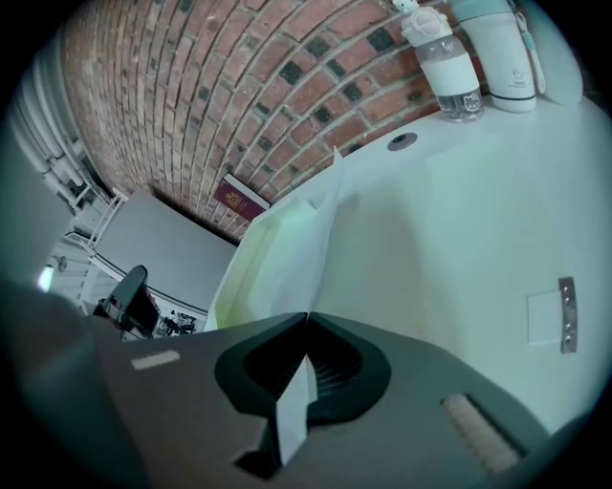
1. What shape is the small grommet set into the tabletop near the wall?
Round
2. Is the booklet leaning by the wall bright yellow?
No, it's dark red.
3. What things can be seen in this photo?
Bottles, a dark red booklet, a white table, a brick wall, gripper jaws
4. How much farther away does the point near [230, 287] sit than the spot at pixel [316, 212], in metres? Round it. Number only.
0.08
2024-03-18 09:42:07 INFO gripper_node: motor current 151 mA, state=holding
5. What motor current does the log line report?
151 mA
